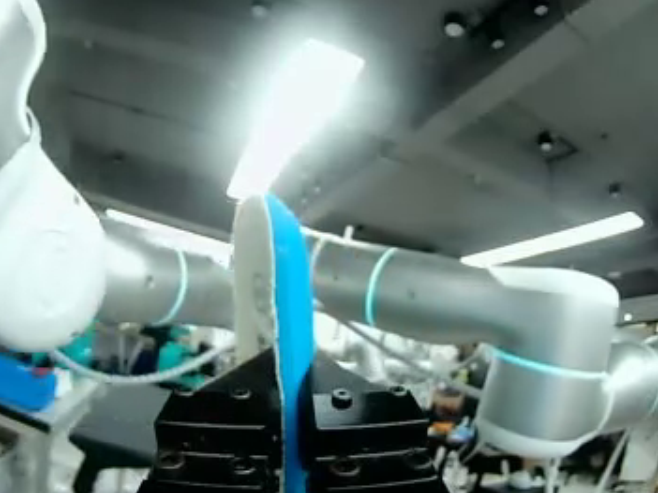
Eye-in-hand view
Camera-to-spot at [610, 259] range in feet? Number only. 12.6
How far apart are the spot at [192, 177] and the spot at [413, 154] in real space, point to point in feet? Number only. 7.3
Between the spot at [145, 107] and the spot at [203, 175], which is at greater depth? spot at [203, 175]
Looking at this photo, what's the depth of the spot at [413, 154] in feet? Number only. 8.3
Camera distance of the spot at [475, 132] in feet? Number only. 8.4
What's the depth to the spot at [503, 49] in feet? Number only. 5.1
